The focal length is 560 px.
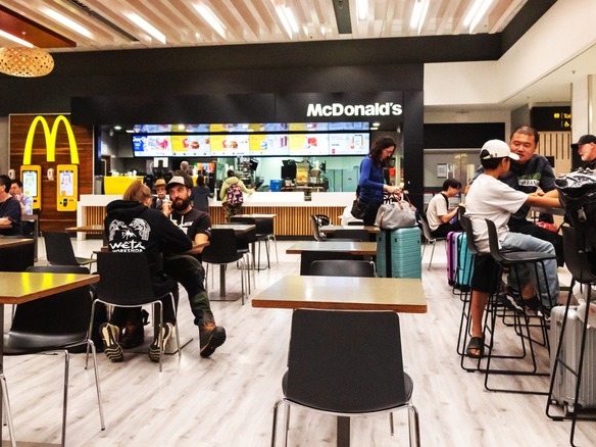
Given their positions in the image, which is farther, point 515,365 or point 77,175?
point 77,175

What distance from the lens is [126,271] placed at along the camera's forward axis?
3737 mm

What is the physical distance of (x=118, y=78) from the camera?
1349 cm

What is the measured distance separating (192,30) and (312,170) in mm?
4236

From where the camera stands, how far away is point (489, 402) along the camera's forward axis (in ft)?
10.8

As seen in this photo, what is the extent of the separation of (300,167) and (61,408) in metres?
10.4

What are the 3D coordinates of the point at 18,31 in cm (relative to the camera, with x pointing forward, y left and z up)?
(915, 462, 318)

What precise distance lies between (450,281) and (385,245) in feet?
5.99

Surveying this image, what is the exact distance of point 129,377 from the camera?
3745 millimetres

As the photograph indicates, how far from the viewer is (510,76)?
37.3 ft

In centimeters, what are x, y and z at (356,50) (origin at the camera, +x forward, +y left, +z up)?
(1295, -135, 399)

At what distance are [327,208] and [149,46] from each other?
18.9 ft

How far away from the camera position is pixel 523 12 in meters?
10.7

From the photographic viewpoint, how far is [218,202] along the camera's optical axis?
12275mm

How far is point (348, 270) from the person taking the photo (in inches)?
133

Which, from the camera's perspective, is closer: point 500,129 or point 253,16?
point 253,16

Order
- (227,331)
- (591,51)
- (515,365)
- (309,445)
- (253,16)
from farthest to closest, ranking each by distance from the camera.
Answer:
(253,16) → (591,51) → (227,331) → (515,365) → (309,445)

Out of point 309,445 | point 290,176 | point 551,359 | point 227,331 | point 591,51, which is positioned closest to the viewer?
point 309,445

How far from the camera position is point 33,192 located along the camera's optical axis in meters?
13.7

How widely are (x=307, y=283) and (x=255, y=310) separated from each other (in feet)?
10.8

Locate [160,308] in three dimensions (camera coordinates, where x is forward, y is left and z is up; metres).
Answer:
(3.86, 0.95, -0.59)

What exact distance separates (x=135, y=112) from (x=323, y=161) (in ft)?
15.0

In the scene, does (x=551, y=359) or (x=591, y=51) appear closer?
(x=551, y=359)
